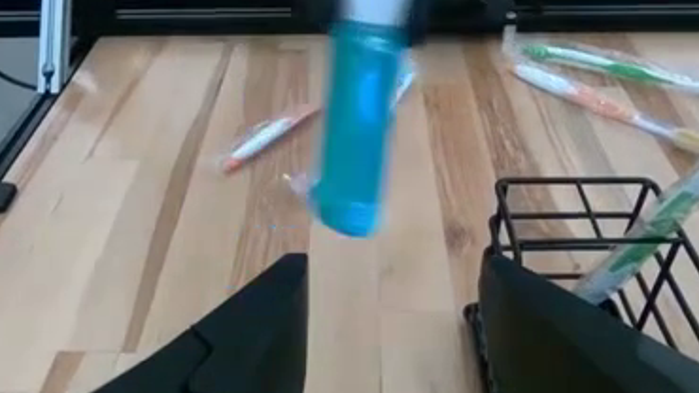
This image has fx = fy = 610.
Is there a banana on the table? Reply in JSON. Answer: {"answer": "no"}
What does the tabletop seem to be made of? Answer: It seems to be made of wood.
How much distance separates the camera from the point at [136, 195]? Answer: I'd estimate 16.9in.
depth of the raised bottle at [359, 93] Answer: Its depth is about 7.6in.
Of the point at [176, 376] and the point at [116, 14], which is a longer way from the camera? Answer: Farther: the point at [116, 14]
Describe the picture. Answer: A blurry blue bottle-like object is held above a wooden table with wrapped toothbrushes and a black wire caddy, with dark gripper fingers in the foreground.
